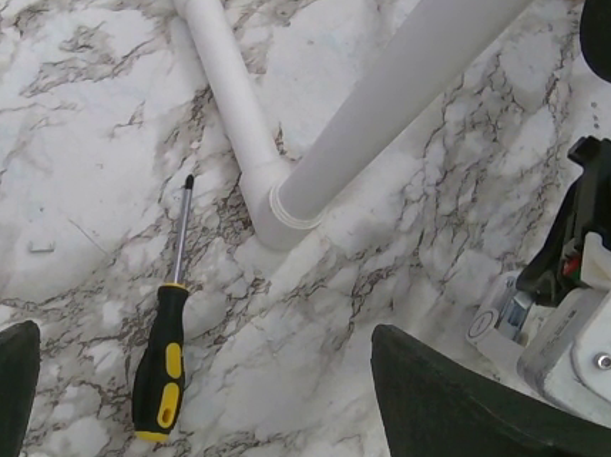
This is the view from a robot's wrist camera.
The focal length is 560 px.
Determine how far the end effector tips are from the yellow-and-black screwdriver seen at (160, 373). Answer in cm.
14.7 centimetres
